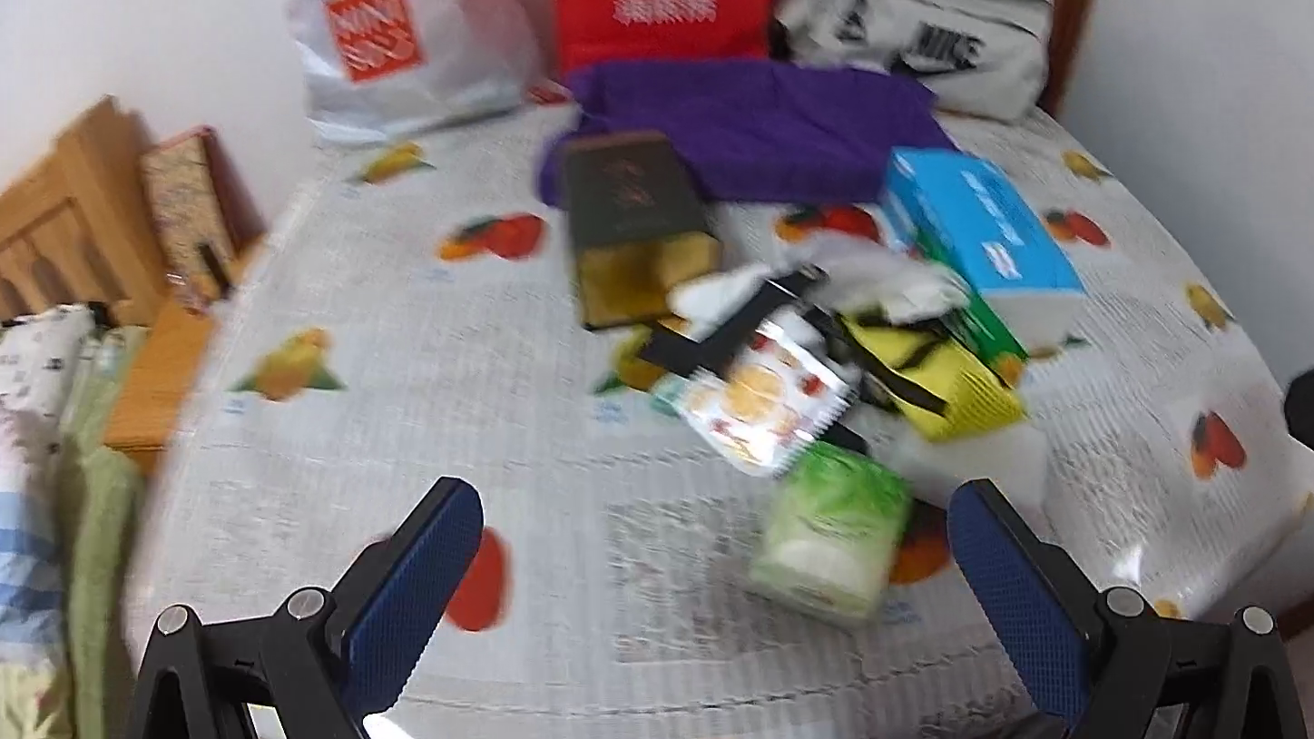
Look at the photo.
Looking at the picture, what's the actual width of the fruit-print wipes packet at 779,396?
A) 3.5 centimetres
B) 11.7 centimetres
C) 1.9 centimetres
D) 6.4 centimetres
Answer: D) 6.4 centimetres
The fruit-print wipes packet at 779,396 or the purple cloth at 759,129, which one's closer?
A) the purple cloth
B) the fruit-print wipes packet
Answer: B) the fruit-print wipes packet
